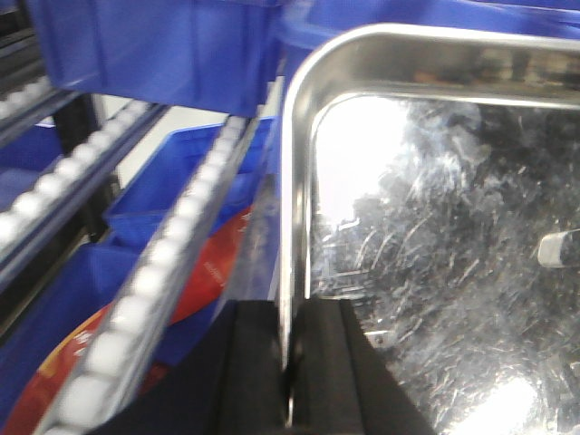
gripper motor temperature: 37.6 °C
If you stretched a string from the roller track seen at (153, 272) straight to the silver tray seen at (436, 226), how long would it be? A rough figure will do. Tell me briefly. ~0.27 meters
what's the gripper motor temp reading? 37.6 °C
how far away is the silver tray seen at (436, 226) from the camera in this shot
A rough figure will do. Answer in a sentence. That's 0.17 meters.
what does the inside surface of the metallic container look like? It's grey and shiny, with lots of blotchy scuffs and bright glare spots.
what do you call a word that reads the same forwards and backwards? It's called a palindrome.
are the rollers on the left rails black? No, the rollers are white.
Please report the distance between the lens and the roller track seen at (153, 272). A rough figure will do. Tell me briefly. About 0.38 meters.
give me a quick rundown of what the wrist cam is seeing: The gripper's dark fingers are at the bottom of the view, in front of the rim of a scuffed grey metallic container on the right. To the left are rails lined with white rollers, with blue bins around and beneath them and something red-orange lower down.
